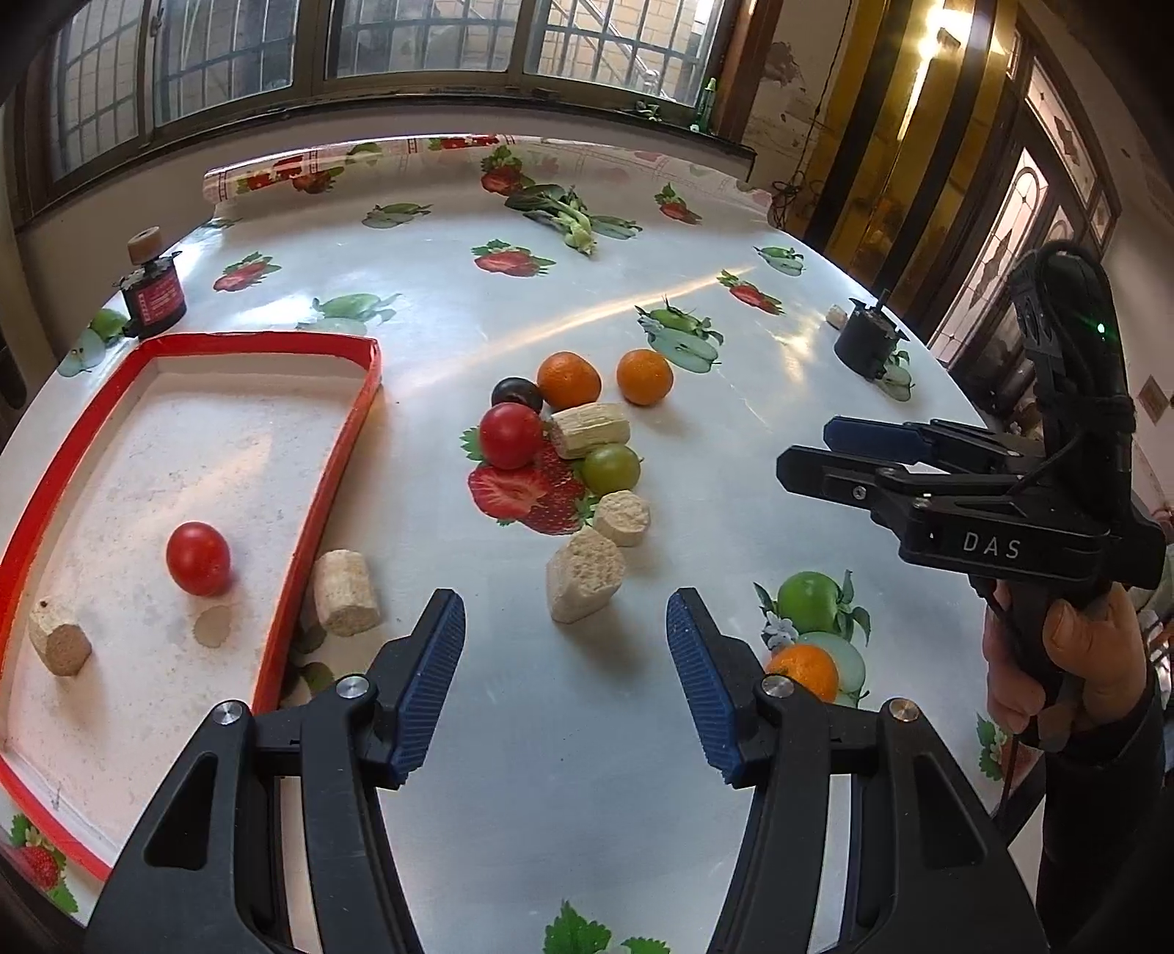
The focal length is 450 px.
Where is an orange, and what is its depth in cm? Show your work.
Pixel: (642, 372)
Edges: (616, 377), (673, 377)
Span in the image = 673 − 616 = 57 px
Actual span ≈ 3.5 cm
Distance = focal length × actual span / span in the image = 450 × 3.5 / 57 = 27.6 cm
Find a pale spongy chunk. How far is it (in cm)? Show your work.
Pixel: (585, 571)
Edges: (551, 614), (611, 541)
Span in the image = √((611 − 551)² + (614 − 541)²) = 94 px
Actual span ≈ 3.8 cm
Distance = focal length × actual span / span in the image = 450 × 3.8 / 94 = 18.2 cm
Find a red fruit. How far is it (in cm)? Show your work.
Pixel: (503, 494)
Edges: (469, 490), (543, 495)
Span in the image = √((543 − 469)² + (495 − 490)²) = 74 px
Actual span ≈ 3.6 cm
Distance = focal length × actual span / span in the image = 450 × 3.6 / 74 = 21.9 cm
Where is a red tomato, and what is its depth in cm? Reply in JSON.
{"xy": [197, 551], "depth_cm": 13.9}
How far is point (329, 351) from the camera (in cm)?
23.6
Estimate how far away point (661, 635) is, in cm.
18.5
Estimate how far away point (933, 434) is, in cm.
16.4
